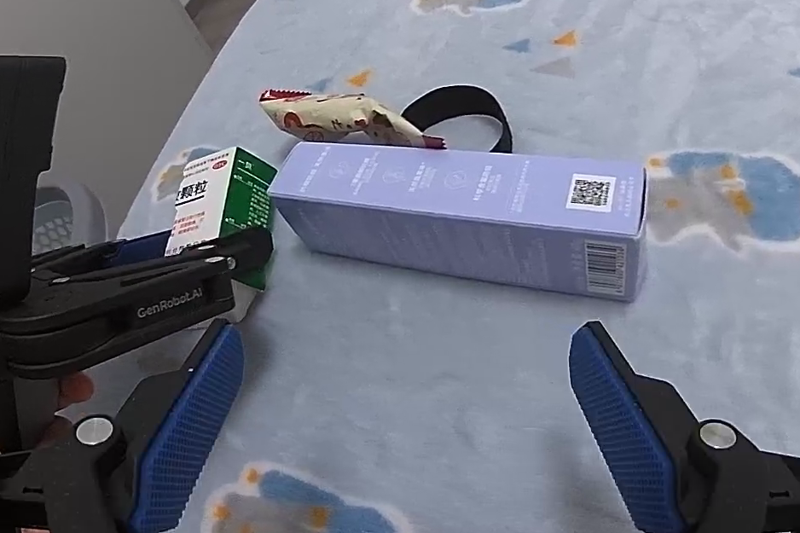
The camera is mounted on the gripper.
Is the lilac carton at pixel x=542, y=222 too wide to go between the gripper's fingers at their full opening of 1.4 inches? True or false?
True.
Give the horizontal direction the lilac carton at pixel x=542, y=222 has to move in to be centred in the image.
left
